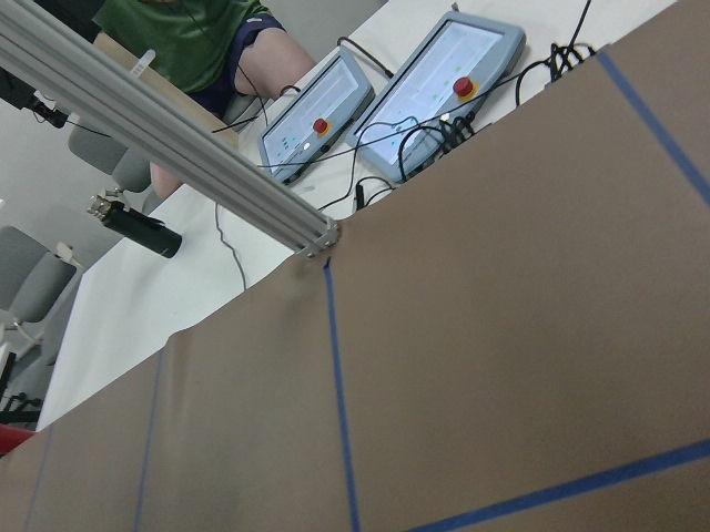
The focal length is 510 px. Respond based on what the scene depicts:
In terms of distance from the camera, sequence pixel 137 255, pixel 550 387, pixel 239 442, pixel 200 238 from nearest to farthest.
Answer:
pixel 550 387 → pixel 239 442 → pixel 200 238 → pixel 137 255

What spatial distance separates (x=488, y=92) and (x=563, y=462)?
1.789 ft

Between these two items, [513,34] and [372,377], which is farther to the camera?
[513,34]

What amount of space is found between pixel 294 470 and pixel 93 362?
1.003m

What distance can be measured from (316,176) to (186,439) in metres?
0.537

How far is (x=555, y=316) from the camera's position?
0.445 m

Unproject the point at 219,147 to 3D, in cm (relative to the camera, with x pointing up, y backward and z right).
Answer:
(12.9, -56.7, -15.2)

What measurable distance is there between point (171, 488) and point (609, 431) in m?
0.580

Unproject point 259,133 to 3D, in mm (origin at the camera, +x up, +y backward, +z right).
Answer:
(331, -1298, -246)

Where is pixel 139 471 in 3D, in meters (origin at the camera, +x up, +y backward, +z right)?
(-0.315, -0.777, -0.330)

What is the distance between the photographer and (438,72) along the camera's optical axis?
0.848 meters

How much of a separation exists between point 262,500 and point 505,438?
302 millimetres

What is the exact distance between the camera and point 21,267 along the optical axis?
276.5 cm

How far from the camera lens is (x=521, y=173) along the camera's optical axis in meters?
0.541

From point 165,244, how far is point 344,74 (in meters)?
0.615

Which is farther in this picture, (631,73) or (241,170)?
(241,170)

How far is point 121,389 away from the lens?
0.941 m

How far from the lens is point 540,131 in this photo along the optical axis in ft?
1.800

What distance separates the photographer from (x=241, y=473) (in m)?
0.623

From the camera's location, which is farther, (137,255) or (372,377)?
(137,255)

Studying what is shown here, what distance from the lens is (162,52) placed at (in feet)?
4.695

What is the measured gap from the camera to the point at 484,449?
434 millimetres

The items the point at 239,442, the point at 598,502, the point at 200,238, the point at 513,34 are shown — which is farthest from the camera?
the point at 200,238
